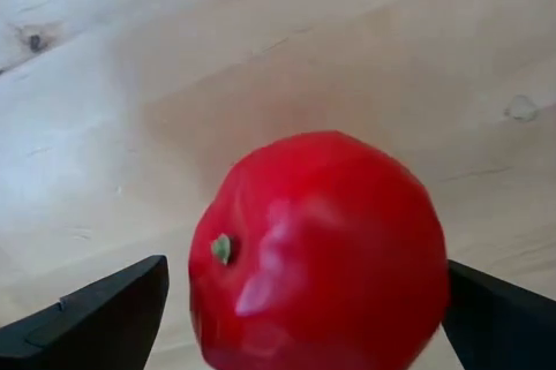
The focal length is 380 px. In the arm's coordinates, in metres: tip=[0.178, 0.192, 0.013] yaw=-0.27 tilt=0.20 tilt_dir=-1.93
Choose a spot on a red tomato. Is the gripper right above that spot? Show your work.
Red tomato: pixel (320, 267)
Going straight down, the gripper lands at: (308, 276)
Error right in the picture ≈ 0.000 m
Error up in the picture ≈ 0.026 m
Picture right, in the arm's axes = (cos(yaw), sin(yaw)) = (cos(-0.27), sin(-0.27)) = (0.964, -0.267)
Picture up, in the arm's axes = (-sin(yaw), cos(yaw)) = (0.267, 0.964)
Move = error right * picture right + error up * picture up = 0.000 * (0.964, -0.267) + 0.026 * (0.267, 0.964) = (0.007, 0.025) m
Target = tip + move = (0.178, 0.192) + (0.007, 0.025) = (0.185, 0.217) m
Distance to move = sqrt(0.007^2 + 0.025^2) = 0.026 m
Lined up (within 0.02 m)? 0.026 >= 0.02, so no
